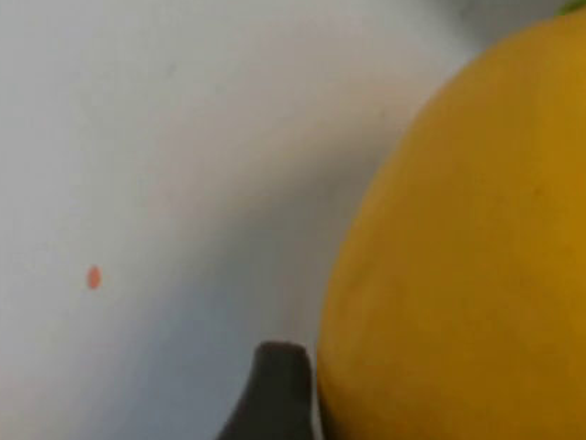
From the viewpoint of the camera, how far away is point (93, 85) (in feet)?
0.475

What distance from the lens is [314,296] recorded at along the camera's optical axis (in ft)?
0.455

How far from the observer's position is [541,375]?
80 mm

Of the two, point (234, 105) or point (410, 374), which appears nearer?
point (410, 374)

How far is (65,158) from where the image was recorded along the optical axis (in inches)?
5.61

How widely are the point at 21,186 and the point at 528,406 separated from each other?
0.307 ft

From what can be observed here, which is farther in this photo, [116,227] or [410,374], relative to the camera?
[116,227]

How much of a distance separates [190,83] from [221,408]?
0.180ft

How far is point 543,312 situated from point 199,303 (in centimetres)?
7.0

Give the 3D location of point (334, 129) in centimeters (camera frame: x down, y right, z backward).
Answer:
(-1.5, 0.7, -14.5)

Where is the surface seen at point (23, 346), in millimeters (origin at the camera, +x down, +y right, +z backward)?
(21, -44, -137)

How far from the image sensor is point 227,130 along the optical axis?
144 millimetres

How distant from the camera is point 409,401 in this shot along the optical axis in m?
0.088

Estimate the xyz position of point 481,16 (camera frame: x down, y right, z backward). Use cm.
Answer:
(-3.5, 3.2, -14.9)

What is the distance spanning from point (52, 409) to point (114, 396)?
0.010m

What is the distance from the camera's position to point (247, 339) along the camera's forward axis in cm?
13.8

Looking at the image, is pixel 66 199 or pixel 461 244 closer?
pixel 461 244

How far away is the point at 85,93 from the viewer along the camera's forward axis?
0.144 meters

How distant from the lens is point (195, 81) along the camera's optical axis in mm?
146

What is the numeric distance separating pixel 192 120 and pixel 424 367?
7.2 cm

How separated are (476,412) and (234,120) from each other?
0.076m
